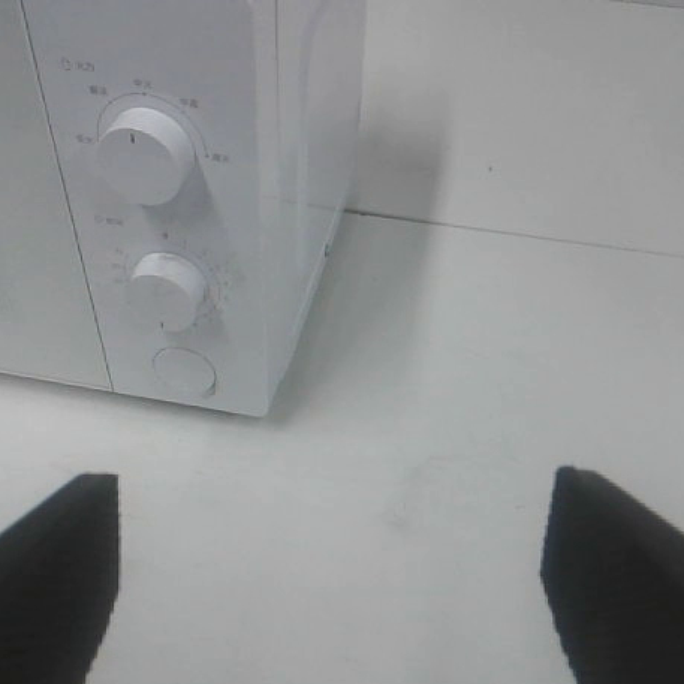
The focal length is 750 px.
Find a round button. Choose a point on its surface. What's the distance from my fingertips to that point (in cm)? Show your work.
Where the fingertips would meet: pixel (335, 524), depth ≈ 12.0 cm
Round button: pixel (184, 371), depth ≈ 41.0 cm
Forward = object depth - fingertip depth = 41.0 - 12.0 = 29.0 cm
Right of the fingertips ≈ -8.2 cm
Down from the fingertips ≈ -0.8 cm
Total distance = √(forward² + right² + down²) = √(29.0² + (-8.2)² + (-0.8)²) = 30.1 cm
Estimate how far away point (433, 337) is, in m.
0.51
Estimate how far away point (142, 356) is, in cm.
40.9
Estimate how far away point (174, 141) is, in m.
0.30
